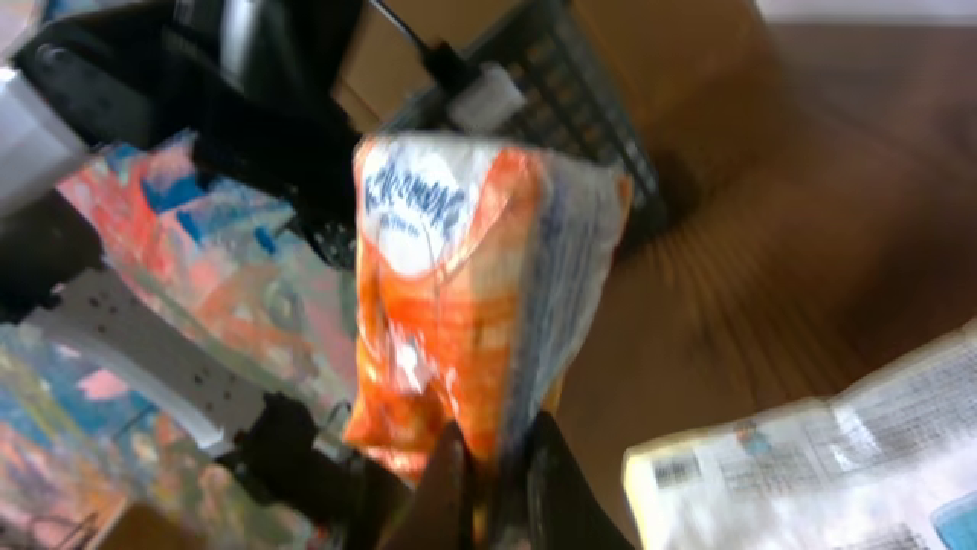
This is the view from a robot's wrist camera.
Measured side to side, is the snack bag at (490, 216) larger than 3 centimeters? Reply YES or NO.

YES

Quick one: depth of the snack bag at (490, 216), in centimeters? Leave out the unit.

7.5

